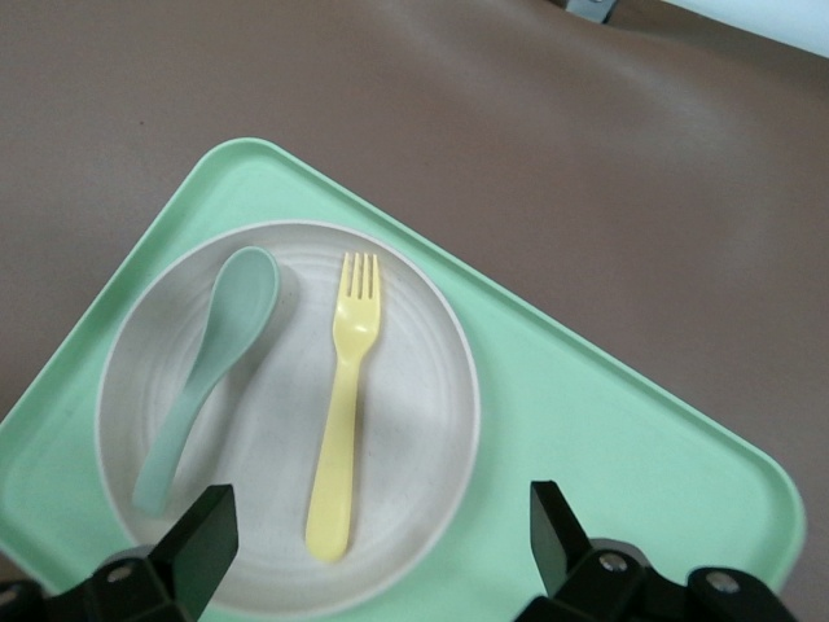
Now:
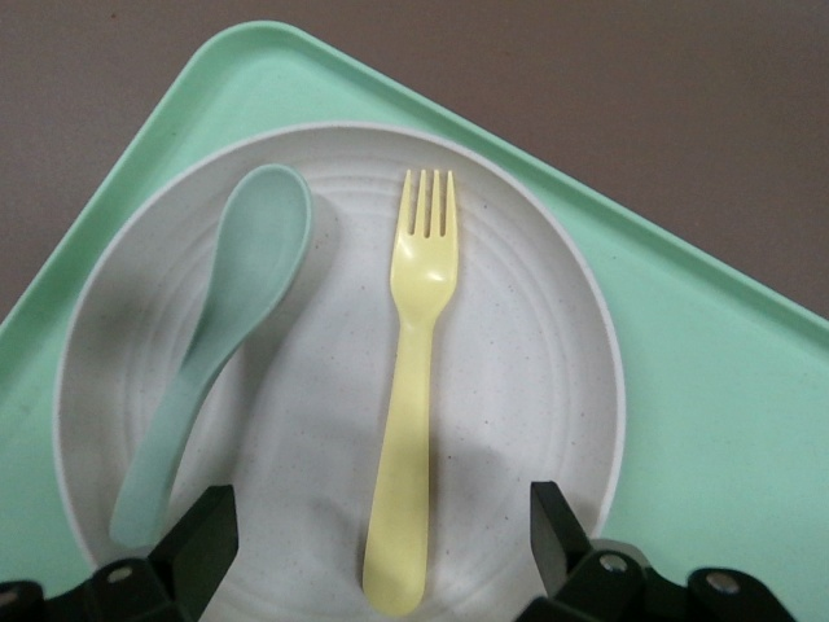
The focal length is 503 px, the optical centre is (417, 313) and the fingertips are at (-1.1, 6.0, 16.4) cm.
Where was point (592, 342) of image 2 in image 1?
[464, 376]
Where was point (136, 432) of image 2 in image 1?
[151, 431]
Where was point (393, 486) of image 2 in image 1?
[328, 473]
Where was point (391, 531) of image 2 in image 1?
[326, 504]
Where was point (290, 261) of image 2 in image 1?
[263, 313]
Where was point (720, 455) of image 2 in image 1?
[556, 454]
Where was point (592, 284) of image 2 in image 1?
[463, 338]
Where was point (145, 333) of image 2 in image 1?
[159, 361]
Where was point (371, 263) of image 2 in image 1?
[320, 315]
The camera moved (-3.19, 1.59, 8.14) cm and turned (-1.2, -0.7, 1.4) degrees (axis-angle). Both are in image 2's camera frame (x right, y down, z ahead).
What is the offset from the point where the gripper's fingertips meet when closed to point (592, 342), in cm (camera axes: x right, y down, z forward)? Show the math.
Match in image 1: (464, 376)
Lens distortion: small
Corrected for the turn = (464, 376) rotated by (1.2, 0.7, -1.4) degrees = (471, 364)
Parallax in x = 471 - 592 = -121 px
Pixels from centre = 471 - 417 = 54 px
Depth = (focal length * move right - pixels from centre * move ahead) / parallax = (503 * (-3.19) - 54 * 8.14) / (-121) = (-1604.57 - 439.56) / (-121) = -2044.13 / (-121) = 16.9 cm
Right of the camera = (x - centre x) * depth / focal length = (592 - 417) * 16.9 / 503 = 5.9 cm
Down from the camera = (y - centre y) * depth / focal length = (342 - 313) * 16.9 / 503 = 1.0 cm
Offset = (right, down, depth) - fingertips = (5.9, 1.0, 16.9) - (-1.1, 6.0, 16.4) = (7.0, -5.0, 0.5) cm
Would the fingertips close on that exact spot? no
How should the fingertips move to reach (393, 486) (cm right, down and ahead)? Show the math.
Match in image 1: (328, 473)
Lens distortion: small
Corrected for the turn = (328, 473) rotated by (1.2, 0.7, -1.4) degrees = (339, 463)
Parallax in x = 339 - 393 = -54 px
Pixels from centre = 339 - 417 = -78 px
Depth = (focal length * move right - pixels from centre * move ahead) / parallax = (503 * (-3.19) - (-78) * 8.14) / (-54) = (-1604.57 - (-634.92)) / (-54) = -969.65 / (-54) = 18.0 cm
Right of the camera = (x - centre x) * depth / focal length = (393 - 417) * 18.0 / 503 = -0.9 cm
Down from the camera = (y - centre y) * depth / focal length = (486 - 313) * 18.0 / 503 = 6.2 cm
Offset = (right, down, depth) - fingertips = (-0.9, 6.2, 18.0) - (-1.1, 6.0, 16.4) = (0.2, 0.2, 1.6) cm
Would the fingertips close on that exact spot? maybe
